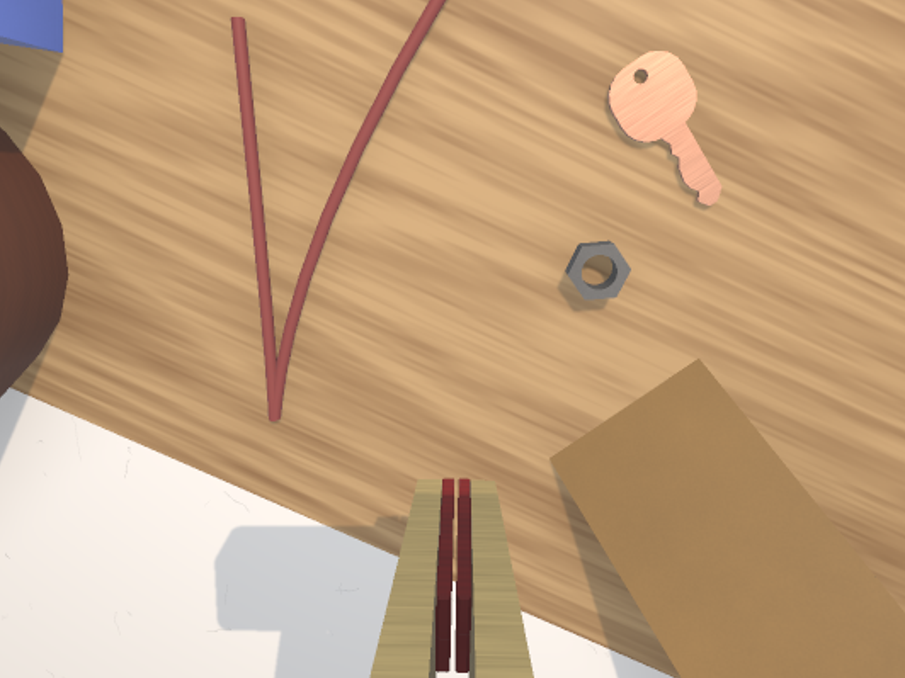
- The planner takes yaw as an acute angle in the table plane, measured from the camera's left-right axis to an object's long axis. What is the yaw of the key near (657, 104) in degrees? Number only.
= 56
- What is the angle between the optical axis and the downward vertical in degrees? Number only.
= 16
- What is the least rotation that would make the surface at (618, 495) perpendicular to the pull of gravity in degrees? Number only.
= 37
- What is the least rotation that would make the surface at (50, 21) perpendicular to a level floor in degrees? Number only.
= 0
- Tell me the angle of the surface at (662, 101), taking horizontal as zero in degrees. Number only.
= 0
